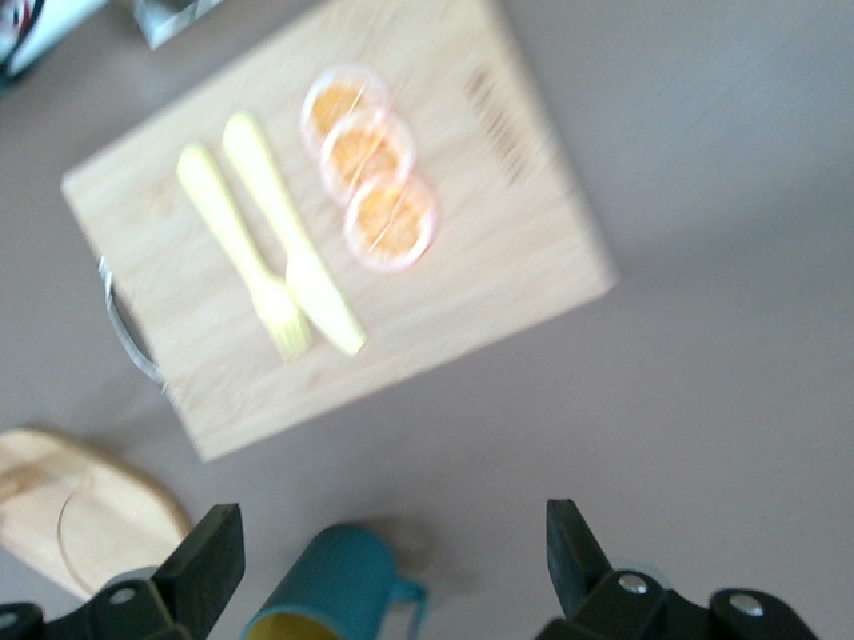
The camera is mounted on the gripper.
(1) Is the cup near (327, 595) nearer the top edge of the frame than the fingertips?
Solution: no
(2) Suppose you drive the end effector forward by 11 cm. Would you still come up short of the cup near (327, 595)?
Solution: yes
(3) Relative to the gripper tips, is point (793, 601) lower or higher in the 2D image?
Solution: lower
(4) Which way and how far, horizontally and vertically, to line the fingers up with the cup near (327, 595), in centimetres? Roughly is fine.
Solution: 5 cm left; 13 cm down
